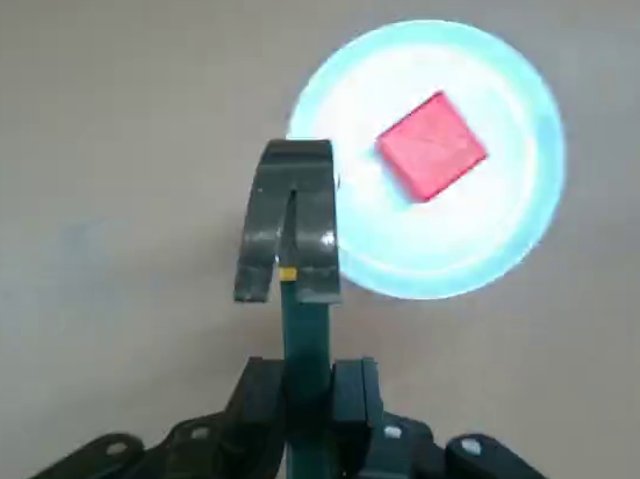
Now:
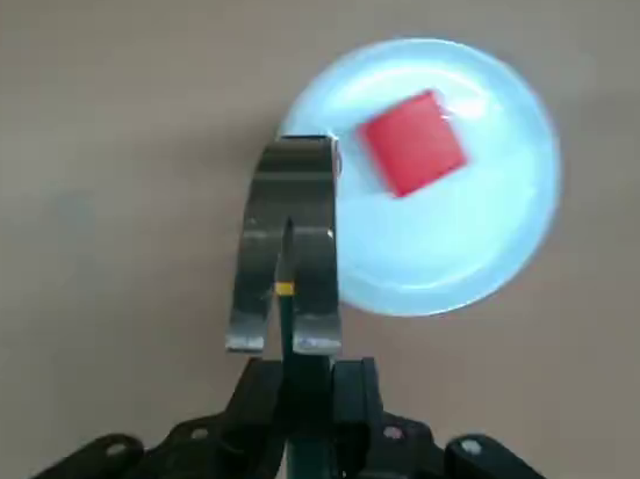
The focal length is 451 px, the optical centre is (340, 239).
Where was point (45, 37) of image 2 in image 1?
[49, 75]
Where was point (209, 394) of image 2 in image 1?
hidden
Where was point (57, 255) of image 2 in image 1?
[62, 293]
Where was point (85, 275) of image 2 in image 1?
[92, 311]
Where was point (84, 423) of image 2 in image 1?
out of view
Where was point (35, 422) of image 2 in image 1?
out of view
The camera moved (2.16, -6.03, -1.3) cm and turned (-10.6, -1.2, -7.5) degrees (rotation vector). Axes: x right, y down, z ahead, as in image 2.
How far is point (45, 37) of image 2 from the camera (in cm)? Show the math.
In image 1: (49, 75)
Lens distortion: small
Without the rotation = (49, 75) rotated by (10.6, 1.2, 7.5) degrees = (66, -65)
Parallax in y = -65 − 37 = -102 px
Pixels from centre = -65 − 239 = -304 px
Depth = (focal length × move down − pixels from centre × move ahead) ÷ parallax = (451 × (-6.03) − (-304) × (-1.3)) ÷ (-102) = (-2719.53 − 395.2) ÷ (-102) = -3114.73 ÷ (-102) = 30.5 cm
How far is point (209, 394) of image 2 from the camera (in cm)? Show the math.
In image 1: hidden, so can't triangulate
Depth by eye ≈ 36.8 cm
